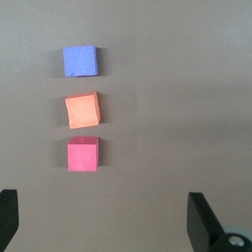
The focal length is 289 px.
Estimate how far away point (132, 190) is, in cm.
67.5
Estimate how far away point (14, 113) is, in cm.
64.7
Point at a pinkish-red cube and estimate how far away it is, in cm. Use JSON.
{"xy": [82, 154], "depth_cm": 60.3}
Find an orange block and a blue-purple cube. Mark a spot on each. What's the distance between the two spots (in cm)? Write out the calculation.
Orange block: pixel (82, 111), depth ≈ 59.3 cm
Blue-purple cube: pixel (80, 60), depth ≈ 57.6 cm
Difference across the image ≈ 10.2 cm
Depth difference = 59.3 − 57.6 = 1.7 cm
Total distance = √(difference across the image² + depth difference²) = √(10.2² + 1.7²) = 10.3 cm
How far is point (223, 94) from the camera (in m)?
0.65
